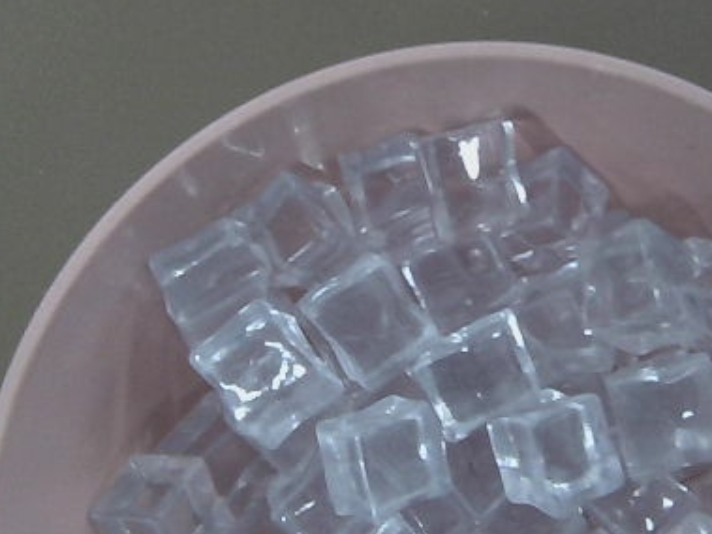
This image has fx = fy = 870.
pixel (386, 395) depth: 20 centimetres
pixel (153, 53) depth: 28 centimetres
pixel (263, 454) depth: 20 centimetres
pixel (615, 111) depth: 18 centimetres
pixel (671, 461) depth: 19 centimetres
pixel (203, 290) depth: 19 centimetres
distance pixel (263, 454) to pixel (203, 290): 4 centimetres
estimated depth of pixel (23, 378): 18 centimetres
